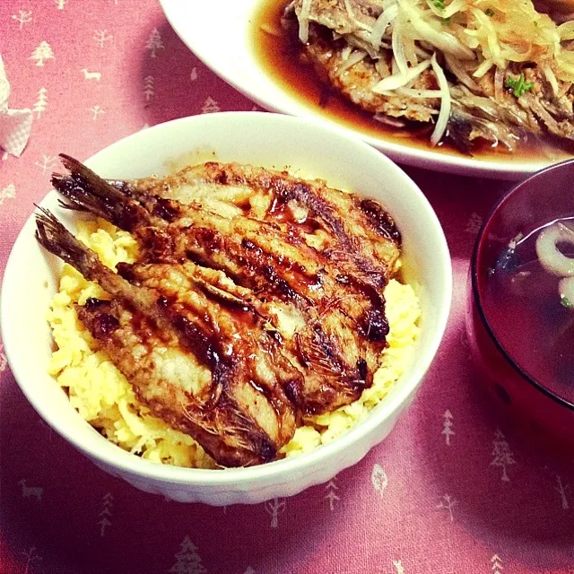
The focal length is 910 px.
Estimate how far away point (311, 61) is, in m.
0.434
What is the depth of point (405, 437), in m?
0.306
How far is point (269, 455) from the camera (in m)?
0.260
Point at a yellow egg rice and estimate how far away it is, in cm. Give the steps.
Position in the image: (136, 419)
Endpoints: (53, 354), (392, 384)
Apparent span = sqrt((392 - 53)^2 + (384 - 354)^2) = 340 px
True span: about 10.4 cm
Distance from the camera = focal length * true span / apparent span = 910 * 10.4 / 340 = 27.8 cm
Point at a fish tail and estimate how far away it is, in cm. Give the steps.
Position in the image: (98, 196)
Endpoints: (54, 173), (150, 224)
Apparent span = sqrt((150 - 54)^2 + (224 - 173)^2) = 109 px
True span: about 3.6 cm
Distance from the camera = focal length * true span / apparent span = 910 * 3.6 / 109 = 30.1 cm
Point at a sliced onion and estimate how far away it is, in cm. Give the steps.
Position in the image: (443, 102)
Endpoints: (435, 53), (439, 140)
Apparent span = sqrt((439 - 435)^2 + (140 - 53)^2) = 87 px
True span: about 3.8 cm
Distance from the camera = focal length * true span / apparent span = 910 * 3.8 / 87 = 39.7 cm
